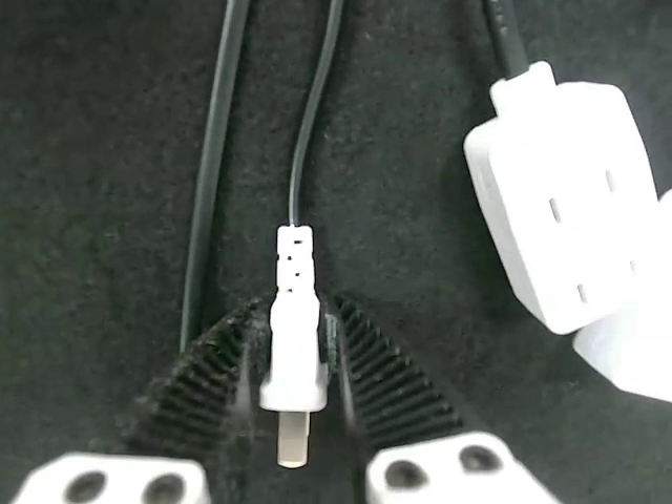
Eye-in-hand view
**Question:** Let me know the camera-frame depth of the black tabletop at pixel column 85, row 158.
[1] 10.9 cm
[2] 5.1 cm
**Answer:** 1

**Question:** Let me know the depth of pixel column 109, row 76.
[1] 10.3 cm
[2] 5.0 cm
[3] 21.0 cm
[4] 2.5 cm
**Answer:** 1

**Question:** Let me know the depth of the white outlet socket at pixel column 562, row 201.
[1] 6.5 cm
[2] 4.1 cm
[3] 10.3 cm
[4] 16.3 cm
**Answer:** 3

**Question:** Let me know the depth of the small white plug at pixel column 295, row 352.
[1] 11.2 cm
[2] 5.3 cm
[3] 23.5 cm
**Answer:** 1

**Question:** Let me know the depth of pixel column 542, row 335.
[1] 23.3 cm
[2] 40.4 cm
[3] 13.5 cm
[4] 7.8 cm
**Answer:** 3

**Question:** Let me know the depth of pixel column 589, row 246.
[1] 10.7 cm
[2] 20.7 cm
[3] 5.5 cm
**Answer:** 1

